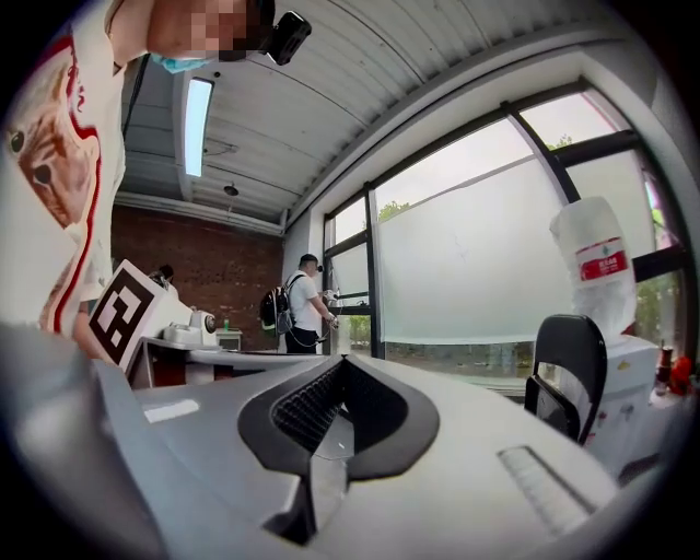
The spot at (x=363, y=280) sits 1.80 m from the camera.
Straight-line distance, the spot at (x=372, y=302) to the spot at (x=363, y=280): 0.34 m.
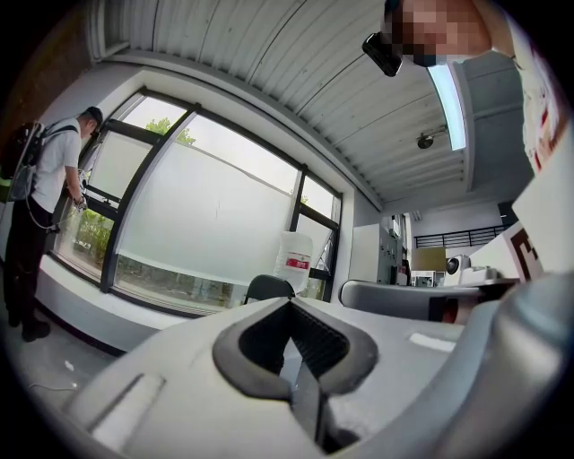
The spot at (x=337, y=273) sits 1.86 m from the camera.
Straight-line distance, the spot at (x=400, y=185) to the spot at (x=334, y=247): 1.75 m.
